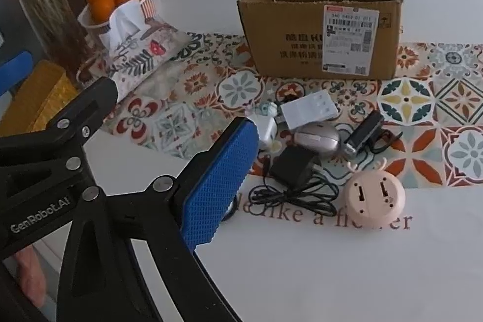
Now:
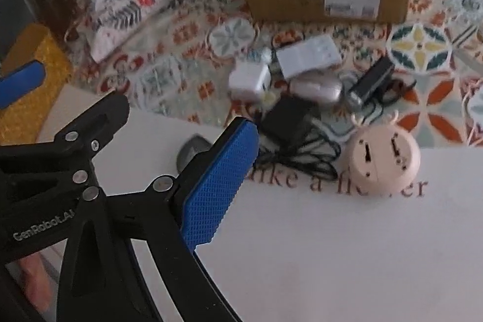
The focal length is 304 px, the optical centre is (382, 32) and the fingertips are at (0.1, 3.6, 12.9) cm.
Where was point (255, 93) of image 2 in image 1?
[264, 143]
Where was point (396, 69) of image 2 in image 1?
[386, 121]
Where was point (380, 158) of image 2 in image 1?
[372, 198]
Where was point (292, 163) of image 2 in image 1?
[297, 201]
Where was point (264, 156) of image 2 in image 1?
[274, 196]
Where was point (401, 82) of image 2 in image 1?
[389, 133]
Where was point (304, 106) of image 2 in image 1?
[307, 155]
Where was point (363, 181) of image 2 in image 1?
[357, 216]
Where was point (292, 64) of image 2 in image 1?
[295, 117]
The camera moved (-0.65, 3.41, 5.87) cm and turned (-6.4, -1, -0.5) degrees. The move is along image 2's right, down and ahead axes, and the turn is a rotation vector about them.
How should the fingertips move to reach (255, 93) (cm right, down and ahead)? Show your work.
Same point in image 1: (264, 143)
Lens distortion: too large to triangulate
Depth by eye: about 32.2 cm
Right of the camera: about -14.6 cm
Down from the camera: about 7.0 cm
From the fingertips = (right, down, depth) - fingertips = (-14.6, 7.0, 32.2) - (0.1, 3.6, 12.9) = (-14.7, 3.4, 19.3) cm
Between the fingers? no
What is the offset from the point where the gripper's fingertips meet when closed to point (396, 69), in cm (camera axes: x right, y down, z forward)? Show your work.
Same point in image 1: (386, 121)
Lens distortion: too large to triangulate
Depth by eye: about 38.4 cm
Right of the camera = (x - centre x) * depth / focal length = (396 - 382) * 38.4 / 304 = 1.8 cm
Down from the camera = (y - centre y) * depth / focal length = (69 - 32) * 38.4 / 304 = 4.7 cm
From the fingertips = (right, down, depth) - fingertips = (1.8, 4.7, 38.4) - (0.1, 3.6, 12.9) = (1.7, 1.1, 25.5) cm
Between the fingers? no
